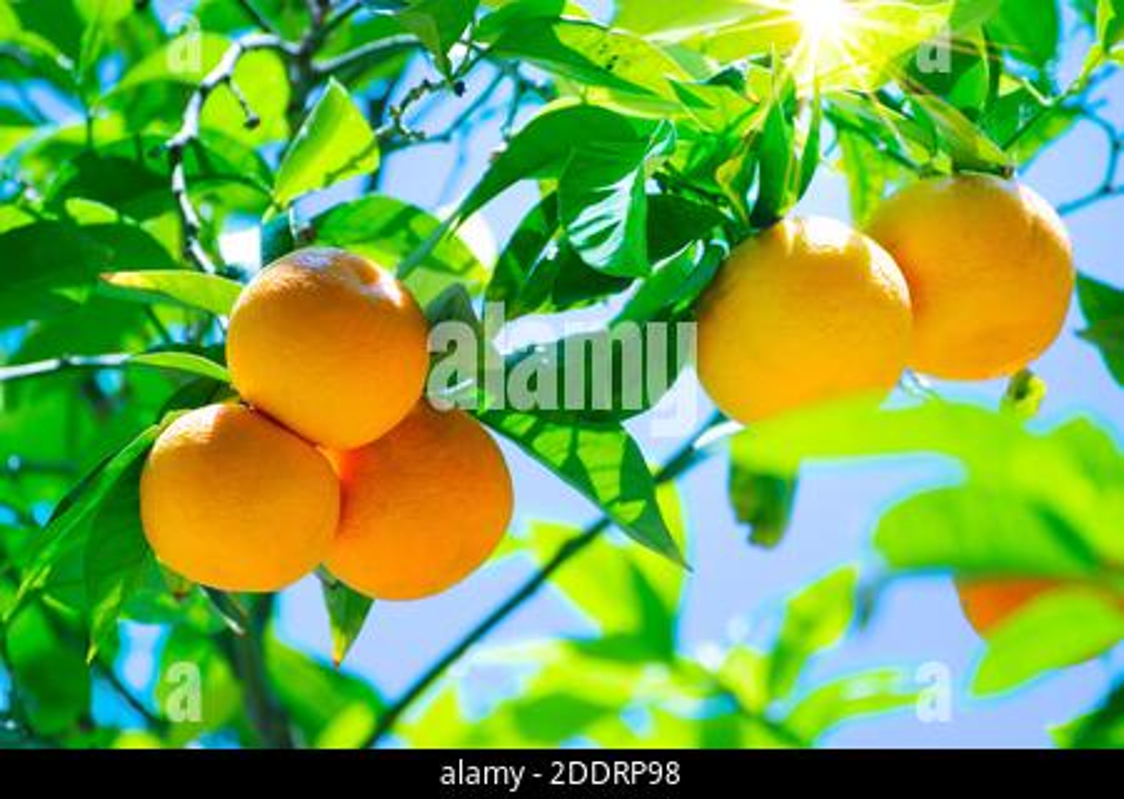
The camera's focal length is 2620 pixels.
Question: distance from camera to the orange fruit cluster at [325, 448]?
Answer: Approx. 34.6 inches.

Question: please estimate depth for the twig at [530, 590]
Answer: Approx. 47.9 inches.

Question: Is it more than 50 inches from the camera to the ripe orange at [803, 320]? (Y/N)
Answer: N.

Question: The green leaf at [113, 555] — depth?
Answer: Approx. 35.1 inches.

Question: Give me the depth of pixel [915, 228].
Answer: Approx. 35.6 inches.

Question: The twig at [530, 590] to the ripe orange at [803, 320], how far?
Answer: Approx. 15.5 inches.

